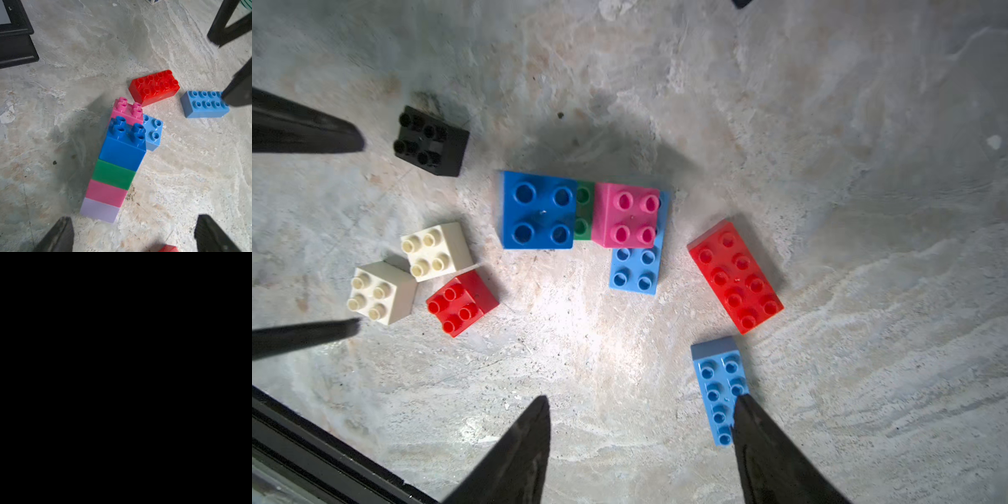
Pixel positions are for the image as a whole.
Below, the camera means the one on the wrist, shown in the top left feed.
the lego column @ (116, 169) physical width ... 1.2 in
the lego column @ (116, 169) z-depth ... 5.7 in
